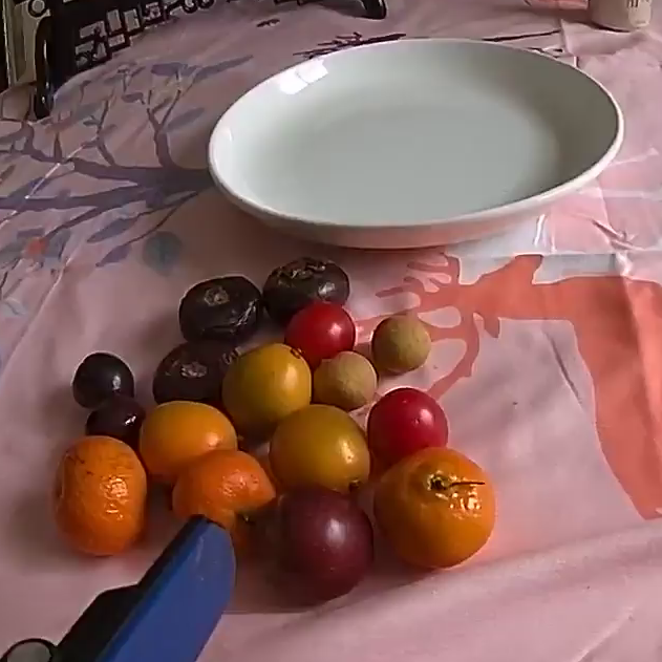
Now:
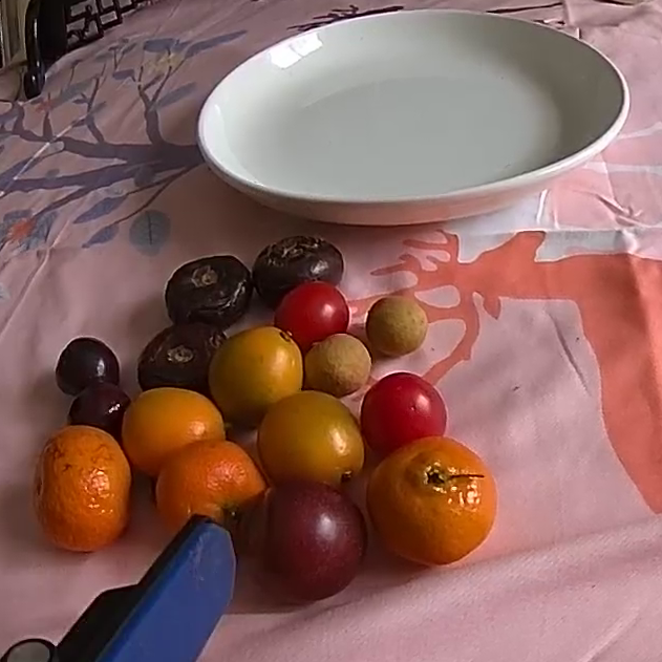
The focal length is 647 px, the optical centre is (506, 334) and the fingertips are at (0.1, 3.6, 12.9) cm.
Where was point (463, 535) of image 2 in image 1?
[465, 538]
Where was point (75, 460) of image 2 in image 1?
[95, 467]
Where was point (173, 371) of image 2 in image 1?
[187, 386]
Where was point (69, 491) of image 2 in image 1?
[90, 497]
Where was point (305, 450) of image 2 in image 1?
[316, 459]
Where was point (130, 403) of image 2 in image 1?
[146, 415]
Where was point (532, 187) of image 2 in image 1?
[530, 212]
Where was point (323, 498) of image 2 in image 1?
[333, 504]
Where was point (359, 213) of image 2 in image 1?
[364, 237]
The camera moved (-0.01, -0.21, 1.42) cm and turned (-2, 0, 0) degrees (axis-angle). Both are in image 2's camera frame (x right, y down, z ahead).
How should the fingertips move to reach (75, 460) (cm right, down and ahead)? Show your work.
Match in image 1: (95, 467)
Lens distortion: too large to triangulate
Estimated depth ≈ 18.2 cm
Right of the camera ≈ -14.7 cm
Down from the camera ≈ 4.3 cm
From the fingertips = (right, down, depth) − fingertips = (-14.7, 4.3, 18.2) − (0.1, 3.6, 12.9) = (-14.8, 0.7, 5.3) cm
Between the fingers? no
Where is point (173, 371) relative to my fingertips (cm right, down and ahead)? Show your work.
Match in image 1: (187, 386)
Lens distortion: too large to triangulate
Estimated depth ≈ 23.5 cm
Right of the camera ≈ -13.4 cm
Down from the camera ≈ 1.5 cm
From the fingertips = (right, down, depth) − fingertips = (-13.4, 1.5, 23.5) − (0.1, 3.6, 12.9) = (-13.5, -2.1, 10.6) cm
Between the fingers? no
